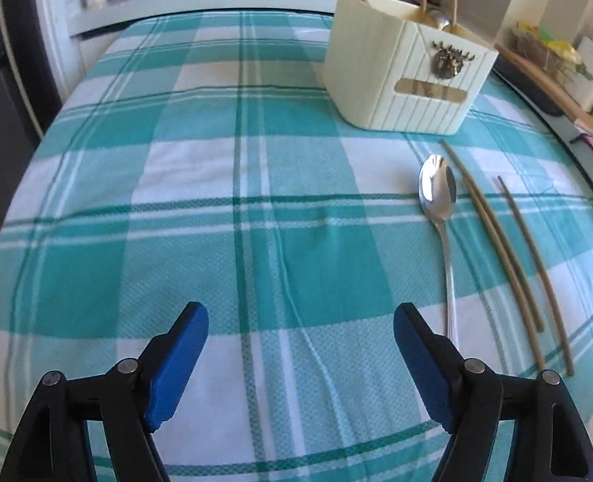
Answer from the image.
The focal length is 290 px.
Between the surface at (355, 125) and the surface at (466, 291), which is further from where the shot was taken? surface at (355, 125)
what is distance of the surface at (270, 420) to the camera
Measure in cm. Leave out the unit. 13.6
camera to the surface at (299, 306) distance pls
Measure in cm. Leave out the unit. 17.5
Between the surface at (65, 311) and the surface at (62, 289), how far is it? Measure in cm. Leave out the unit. 1.7
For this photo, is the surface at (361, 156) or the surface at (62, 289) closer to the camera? surface at (62, 289)
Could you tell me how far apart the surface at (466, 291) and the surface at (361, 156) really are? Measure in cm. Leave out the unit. 15.0
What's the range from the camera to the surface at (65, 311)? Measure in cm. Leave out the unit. 14.5
